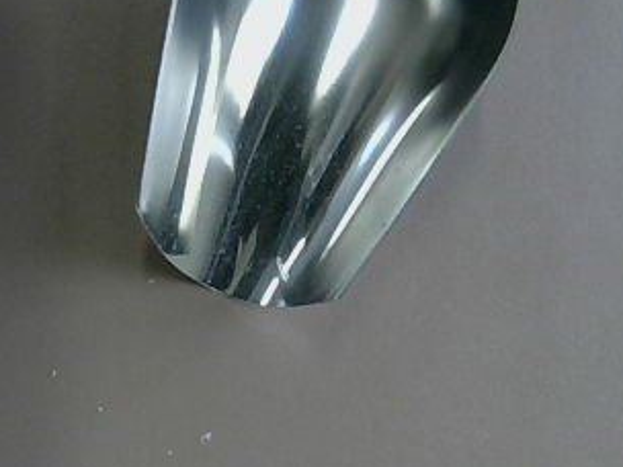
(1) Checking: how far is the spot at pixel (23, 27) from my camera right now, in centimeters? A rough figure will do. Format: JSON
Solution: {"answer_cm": 31}
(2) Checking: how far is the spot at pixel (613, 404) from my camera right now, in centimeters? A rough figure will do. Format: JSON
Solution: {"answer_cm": 32}
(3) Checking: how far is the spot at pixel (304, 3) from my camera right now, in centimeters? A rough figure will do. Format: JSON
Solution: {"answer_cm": 29}
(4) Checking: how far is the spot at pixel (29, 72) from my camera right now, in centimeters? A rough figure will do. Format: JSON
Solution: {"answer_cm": 31}
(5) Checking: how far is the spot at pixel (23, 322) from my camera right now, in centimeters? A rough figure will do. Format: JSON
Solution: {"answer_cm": 30}
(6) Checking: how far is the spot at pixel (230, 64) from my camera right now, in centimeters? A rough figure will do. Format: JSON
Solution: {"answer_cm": 29}
